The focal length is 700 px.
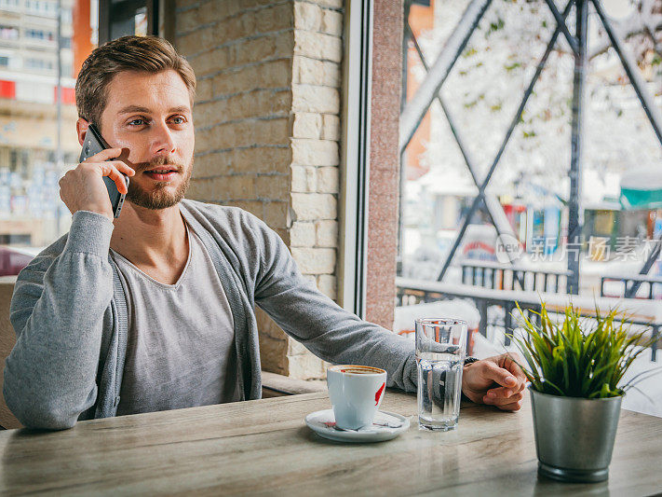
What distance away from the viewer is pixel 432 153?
2464 mm

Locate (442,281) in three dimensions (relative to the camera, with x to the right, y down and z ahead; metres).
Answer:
(0.39, 0.11, 2.45)

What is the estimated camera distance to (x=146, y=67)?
1500mm

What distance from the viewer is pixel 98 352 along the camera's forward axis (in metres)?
1.16

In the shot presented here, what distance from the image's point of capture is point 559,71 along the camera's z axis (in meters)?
2.03

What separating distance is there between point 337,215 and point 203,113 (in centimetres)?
67

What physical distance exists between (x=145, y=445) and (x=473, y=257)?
157 cm

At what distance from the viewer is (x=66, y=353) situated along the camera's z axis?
110 centimetres

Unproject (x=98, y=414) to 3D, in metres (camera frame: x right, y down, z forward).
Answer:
(-0.43, 0.31, 1.30)

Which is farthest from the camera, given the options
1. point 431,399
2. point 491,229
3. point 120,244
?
point 491,229

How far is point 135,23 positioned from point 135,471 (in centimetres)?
231

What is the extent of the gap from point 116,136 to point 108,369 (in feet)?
1.62

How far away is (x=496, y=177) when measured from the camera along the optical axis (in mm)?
2228

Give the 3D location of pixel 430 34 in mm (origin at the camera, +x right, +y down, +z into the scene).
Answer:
(349, -751, 2458)

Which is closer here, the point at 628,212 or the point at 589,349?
the point at 589,349

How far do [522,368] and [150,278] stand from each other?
0.80 m

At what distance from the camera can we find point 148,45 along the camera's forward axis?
1.54 meters

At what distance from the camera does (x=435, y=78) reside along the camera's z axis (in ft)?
8.06

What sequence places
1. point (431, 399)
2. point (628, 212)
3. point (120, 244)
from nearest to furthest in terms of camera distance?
point (431, 399)
point (120, 244)
point (628, 212)

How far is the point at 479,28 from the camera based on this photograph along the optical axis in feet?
7.55

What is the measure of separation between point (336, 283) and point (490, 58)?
0.89 m

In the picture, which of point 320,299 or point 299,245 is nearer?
point 320,299
